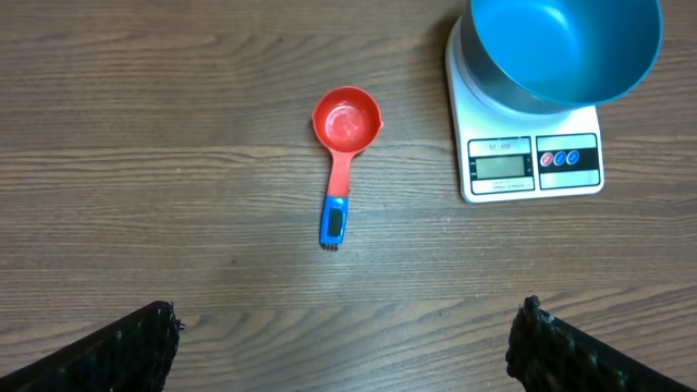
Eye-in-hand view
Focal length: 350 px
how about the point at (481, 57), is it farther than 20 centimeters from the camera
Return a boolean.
true
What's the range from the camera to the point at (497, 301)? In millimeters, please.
352 millimeters
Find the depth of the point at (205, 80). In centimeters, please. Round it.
36 centimeters
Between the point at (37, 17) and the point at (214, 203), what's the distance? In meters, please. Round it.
0.26 meters
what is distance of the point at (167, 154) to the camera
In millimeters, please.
344 millimeters
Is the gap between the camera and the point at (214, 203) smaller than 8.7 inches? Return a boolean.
false
